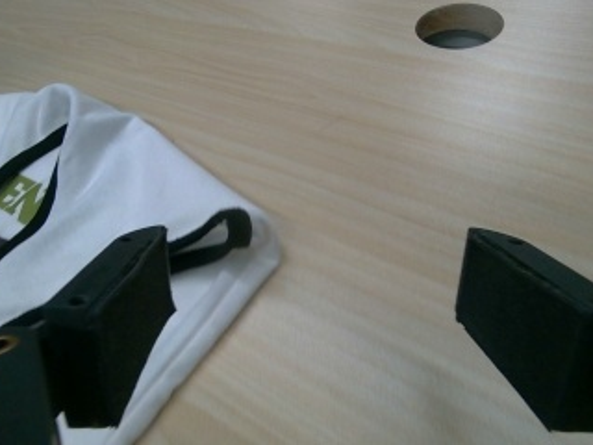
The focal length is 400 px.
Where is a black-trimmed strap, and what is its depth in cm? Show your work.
Pixel: (188, 258)
Opposite edges: (201, 226), (216, 258)
Apparent size = √((216 - 201)² + (258 - 226)²) = 35 px
Physical size ≈ 1.6 cm
Distance = focal length × physical size / apparent size = 400 × 1.6 / 35 = 18.3 cm
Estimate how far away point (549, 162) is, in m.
0.176
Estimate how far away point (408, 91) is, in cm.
22.0
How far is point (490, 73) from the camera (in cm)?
21.5
